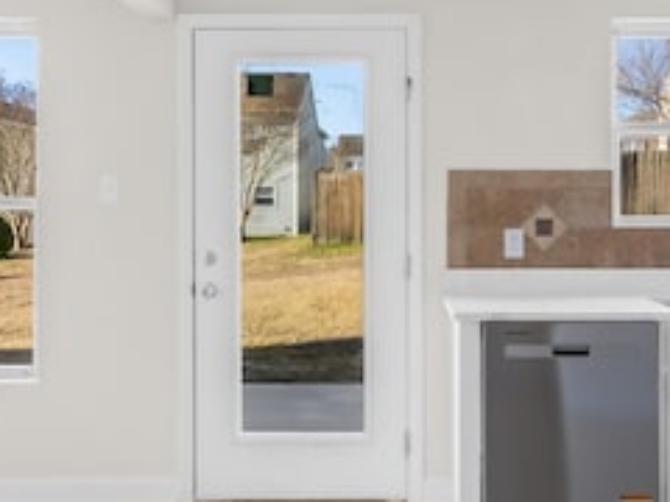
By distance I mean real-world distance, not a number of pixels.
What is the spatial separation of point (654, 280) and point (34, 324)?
261cm

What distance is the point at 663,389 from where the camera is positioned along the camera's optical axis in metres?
3.38

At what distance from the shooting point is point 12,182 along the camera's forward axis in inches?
163

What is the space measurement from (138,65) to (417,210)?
4.33ft

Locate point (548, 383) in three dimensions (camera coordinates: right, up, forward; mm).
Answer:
(747, -462, 3347)

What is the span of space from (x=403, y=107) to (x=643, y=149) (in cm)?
104

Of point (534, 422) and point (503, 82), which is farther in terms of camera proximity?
point (503, 82)

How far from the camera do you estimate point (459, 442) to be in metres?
3.45

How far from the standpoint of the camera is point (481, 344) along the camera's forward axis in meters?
3.36

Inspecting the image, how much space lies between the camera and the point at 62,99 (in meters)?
4.01

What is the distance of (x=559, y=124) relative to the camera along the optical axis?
3.98 metres

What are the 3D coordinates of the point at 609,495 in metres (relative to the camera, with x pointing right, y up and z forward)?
(0.96, -0.85, 3.35)

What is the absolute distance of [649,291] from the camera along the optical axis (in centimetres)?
398

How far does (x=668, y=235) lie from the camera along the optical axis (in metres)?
3.98

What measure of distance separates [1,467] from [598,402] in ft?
8.07

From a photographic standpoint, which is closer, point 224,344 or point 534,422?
point 534,422

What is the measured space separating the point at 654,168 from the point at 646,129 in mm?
170

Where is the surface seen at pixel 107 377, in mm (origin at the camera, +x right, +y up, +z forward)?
(-957, -533, 4042)

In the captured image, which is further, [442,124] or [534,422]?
[442,124]

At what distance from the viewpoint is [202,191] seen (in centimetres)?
402

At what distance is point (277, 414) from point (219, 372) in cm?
31
